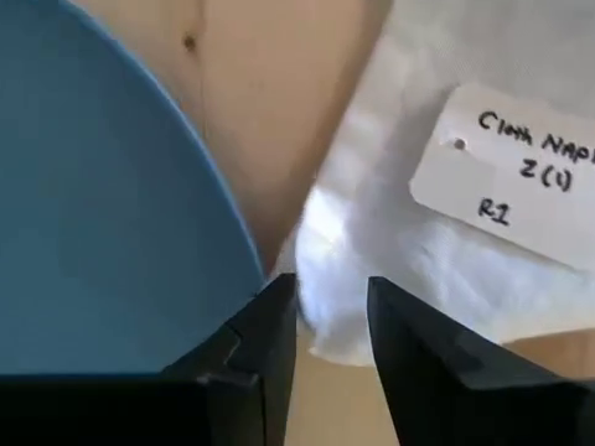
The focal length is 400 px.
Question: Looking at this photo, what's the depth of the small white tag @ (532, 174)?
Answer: 11.5 cm.

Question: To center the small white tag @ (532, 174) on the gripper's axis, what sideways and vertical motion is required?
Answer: 5.7 cm right and 2.9 cm up.

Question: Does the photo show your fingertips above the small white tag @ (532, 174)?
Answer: No.

